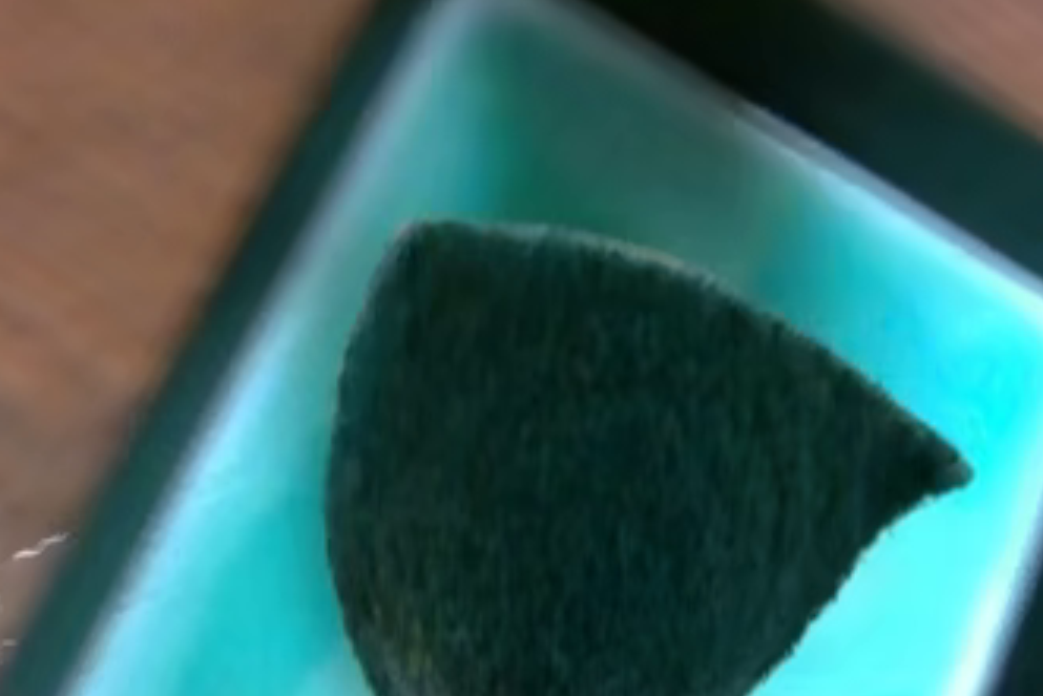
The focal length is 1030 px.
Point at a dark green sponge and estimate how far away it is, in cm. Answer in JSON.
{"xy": [628, 470], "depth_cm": 8.5}
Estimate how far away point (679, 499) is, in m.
0.085
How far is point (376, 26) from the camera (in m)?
0.206
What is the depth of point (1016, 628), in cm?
23.0
